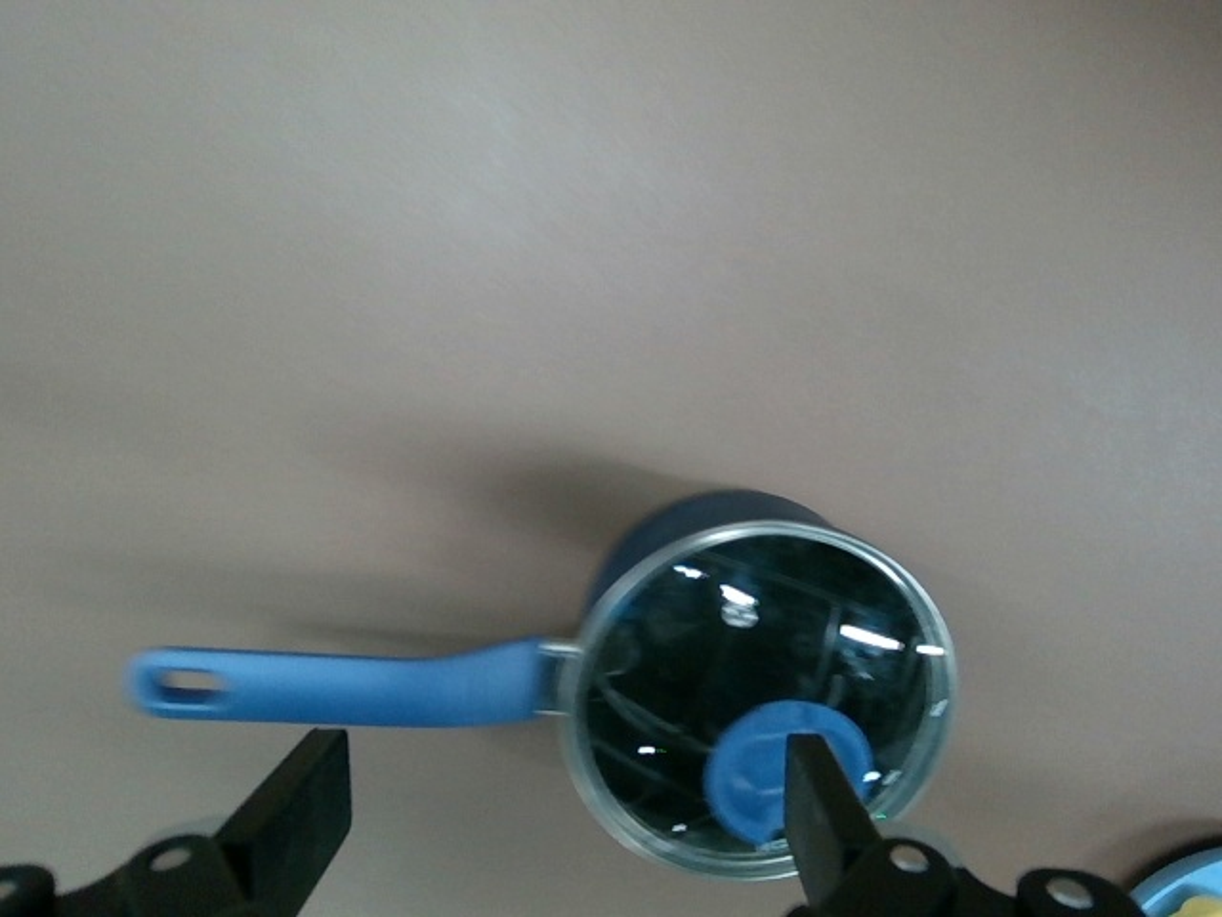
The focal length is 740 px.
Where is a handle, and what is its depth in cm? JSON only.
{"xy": [342, 682], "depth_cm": 28.5}
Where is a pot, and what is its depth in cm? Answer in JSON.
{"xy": [766, 574], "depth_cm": 29.5}
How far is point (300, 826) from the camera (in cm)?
12.7
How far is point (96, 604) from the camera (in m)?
0.371
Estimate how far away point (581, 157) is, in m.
0.343
